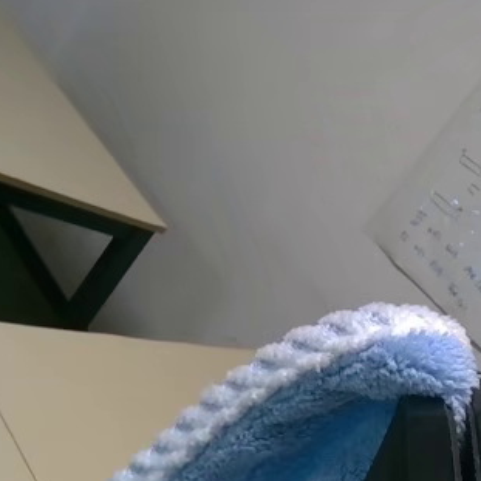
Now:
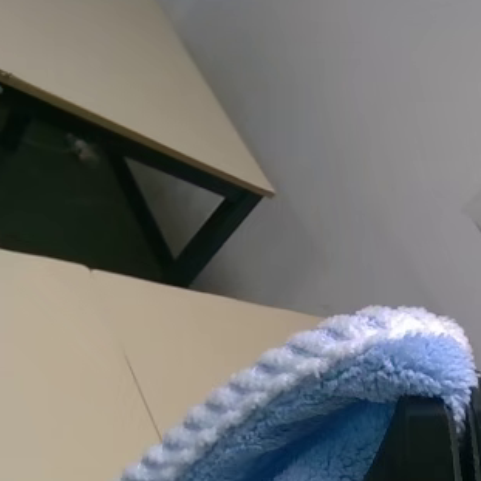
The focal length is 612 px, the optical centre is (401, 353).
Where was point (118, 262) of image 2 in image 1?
[8, 314]
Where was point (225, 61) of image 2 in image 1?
[107, 99]
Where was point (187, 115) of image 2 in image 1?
[62, 152]
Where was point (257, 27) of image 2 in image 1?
[138, 63]
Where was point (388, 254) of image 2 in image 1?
[293, 280]
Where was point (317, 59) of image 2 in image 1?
[203, 92]
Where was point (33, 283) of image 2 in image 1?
out of view
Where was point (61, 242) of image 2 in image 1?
out of view
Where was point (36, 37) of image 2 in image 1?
out of view
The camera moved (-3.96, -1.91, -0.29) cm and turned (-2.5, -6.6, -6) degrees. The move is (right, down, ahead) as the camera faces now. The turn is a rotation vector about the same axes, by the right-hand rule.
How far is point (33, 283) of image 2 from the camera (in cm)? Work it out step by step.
Match in image 1: out of view, so can't triangulate
Depth by eye: about 66.5 cm
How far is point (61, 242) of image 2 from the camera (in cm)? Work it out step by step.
Match in image 1: out of view, so can't triangulate
Depth by eye: about 172.4 cm
